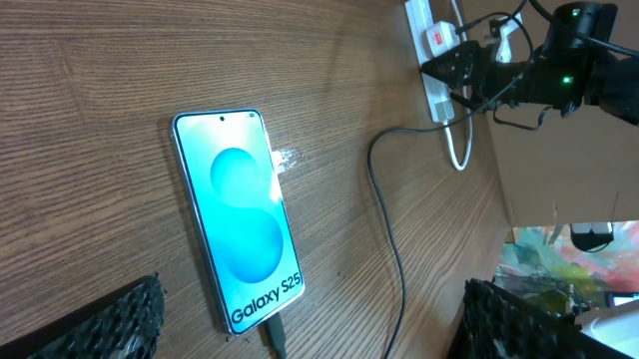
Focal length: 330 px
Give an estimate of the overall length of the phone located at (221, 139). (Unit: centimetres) 14.5
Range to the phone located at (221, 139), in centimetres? 21.6
